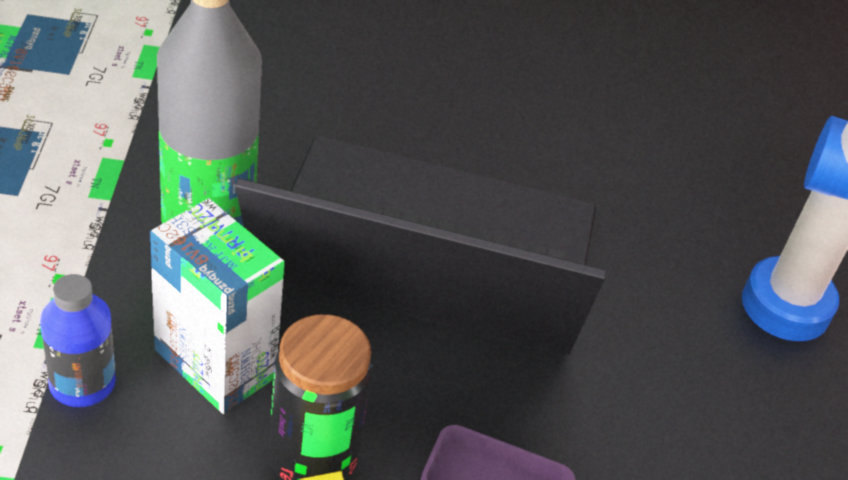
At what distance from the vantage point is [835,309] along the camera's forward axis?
48.47 inches

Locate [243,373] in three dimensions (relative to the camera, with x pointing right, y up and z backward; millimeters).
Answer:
(-155, -115, -1074)

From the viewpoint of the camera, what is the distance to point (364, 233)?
104.4 centimetres

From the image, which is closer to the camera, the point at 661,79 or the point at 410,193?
the point at 410,193

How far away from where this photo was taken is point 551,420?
1131 mm

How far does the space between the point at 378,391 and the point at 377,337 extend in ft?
0.21

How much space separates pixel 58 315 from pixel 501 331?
40.2 centimetres

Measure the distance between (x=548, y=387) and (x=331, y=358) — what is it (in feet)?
0.91

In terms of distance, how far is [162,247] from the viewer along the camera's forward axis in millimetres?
1017

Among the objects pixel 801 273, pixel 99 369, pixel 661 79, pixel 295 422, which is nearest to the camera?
pixel 295 422

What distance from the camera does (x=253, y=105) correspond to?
1074 millimetres

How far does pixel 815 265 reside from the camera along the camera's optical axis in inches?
46.63

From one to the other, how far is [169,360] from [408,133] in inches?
16.04

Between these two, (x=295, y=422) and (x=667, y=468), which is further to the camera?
(x=667, y=468)

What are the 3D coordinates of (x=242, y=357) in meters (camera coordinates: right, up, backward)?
(-0.154, -0.099, -1.056)

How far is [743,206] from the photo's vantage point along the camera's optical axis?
137.0cm

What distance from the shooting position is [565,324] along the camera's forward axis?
1.11m

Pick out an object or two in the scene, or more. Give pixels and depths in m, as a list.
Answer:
- bottle (78, 343): 1.016 m
- box (216, 303): 0.996 m
